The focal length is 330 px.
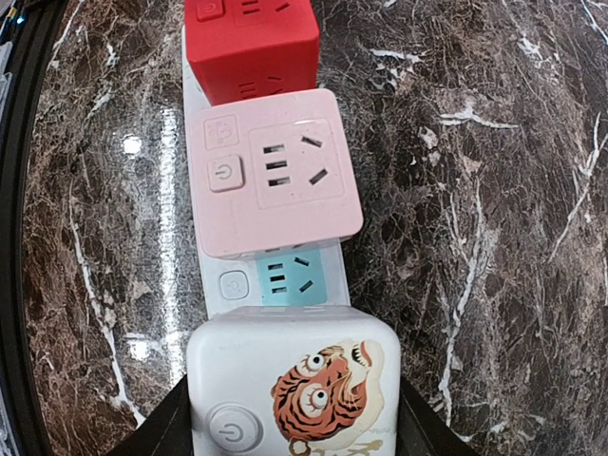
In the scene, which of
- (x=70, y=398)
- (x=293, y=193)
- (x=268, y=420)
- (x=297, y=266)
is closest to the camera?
(x=268, y=420)

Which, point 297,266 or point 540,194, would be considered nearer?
point 297,266

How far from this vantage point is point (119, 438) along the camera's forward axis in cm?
19.2

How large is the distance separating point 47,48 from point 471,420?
504 millimetres

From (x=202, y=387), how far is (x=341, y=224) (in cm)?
7.0

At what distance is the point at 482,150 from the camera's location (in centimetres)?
20.4

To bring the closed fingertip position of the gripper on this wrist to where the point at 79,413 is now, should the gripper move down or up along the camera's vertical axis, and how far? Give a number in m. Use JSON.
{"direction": "down", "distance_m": 0.098}

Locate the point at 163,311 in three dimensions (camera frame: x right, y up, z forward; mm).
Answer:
(-87, -55, 201)

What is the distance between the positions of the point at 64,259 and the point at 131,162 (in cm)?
9.3

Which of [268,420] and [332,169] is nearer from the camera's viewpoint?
[268,420]

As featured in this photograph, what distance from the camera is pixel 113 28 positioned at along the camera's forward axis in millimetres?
229

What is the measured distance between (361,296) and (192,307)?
0.356ft

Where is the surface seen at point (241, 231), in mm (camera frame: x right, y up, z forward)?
(-19, -1, 113)

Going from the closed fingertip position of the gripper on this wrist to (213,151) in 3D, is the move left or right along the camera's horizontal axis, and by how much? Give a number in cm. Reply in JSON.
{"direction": "left", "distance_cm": 3.1}

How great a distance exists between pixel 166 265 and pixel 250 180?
0.393 feet

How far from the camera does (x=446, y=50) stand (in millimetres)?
213

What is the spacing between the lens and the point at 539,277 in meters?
0.193

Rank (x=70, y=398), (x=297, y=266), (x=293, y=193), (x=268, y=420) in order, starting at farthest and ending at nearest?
(x=70, y=398) → (x=297, y=266) → (x=293, y=193) → (x=268, y=420)

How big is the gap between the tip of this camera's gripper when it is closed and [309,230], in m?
0.056

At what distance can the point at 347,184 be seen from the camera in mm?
115

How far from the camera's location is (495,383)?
18.7 centimetres

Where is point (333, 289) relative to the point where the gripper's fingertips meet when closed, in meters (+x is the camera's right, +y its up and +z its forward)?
(0.020, 0.020, 0.077)

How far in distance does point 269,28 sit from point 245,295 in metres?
0.132

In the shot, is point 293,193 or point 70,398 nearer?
point 293,193

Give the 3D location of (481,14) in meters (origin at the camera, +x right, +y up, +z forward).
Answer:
(0.168, 0.193, 0.216)

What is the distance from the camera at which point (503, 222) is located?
0.650 feet

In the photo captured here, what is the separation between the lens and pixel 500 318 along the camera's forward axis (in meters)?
0.192
